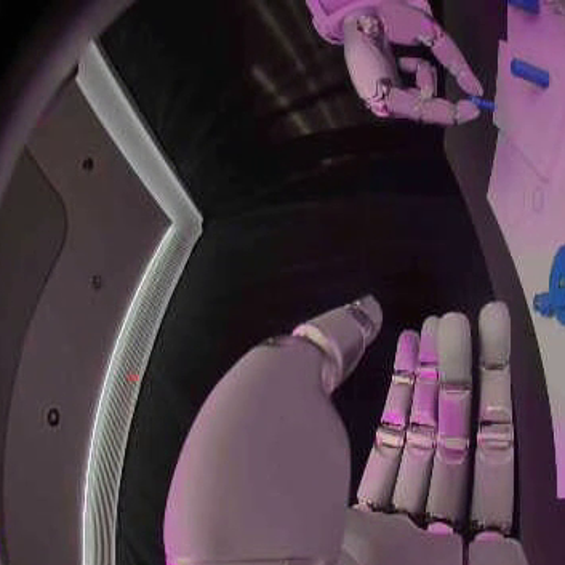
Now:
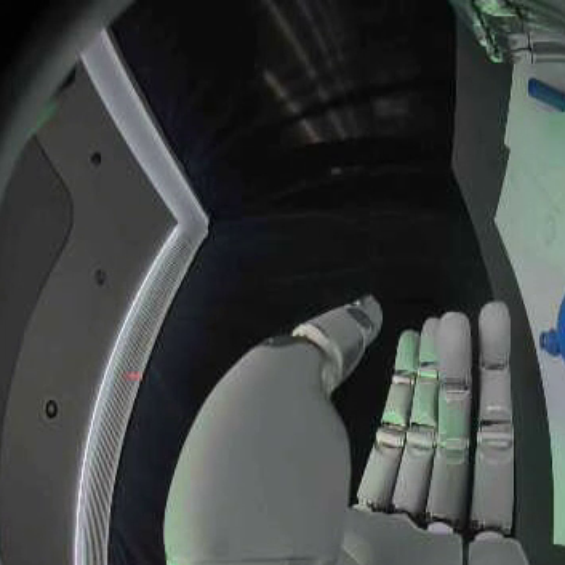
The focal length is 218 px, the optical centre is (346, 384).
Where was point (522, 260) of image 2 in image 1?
[514, 231]
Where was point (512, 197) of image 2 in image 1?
[502, 173]
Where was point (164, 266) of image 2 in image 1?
[159, 268]
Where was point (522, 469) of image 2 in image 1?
[524, 435]
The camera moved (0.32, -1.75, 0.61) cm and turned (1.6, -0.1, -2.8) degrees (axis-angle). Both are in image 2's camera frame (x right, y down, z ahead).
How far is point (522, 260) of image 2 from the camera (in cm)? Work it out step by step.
Match in image 1: (514, 231)
Lens distortion: too large to triangulate
Depth ≈ 21.4 cm
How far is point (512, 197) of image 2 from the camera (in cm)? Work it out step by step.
Match in image 1: (502, 173)
Lens distortion: too large to triangulate
Depth ≈ 20.9 cm
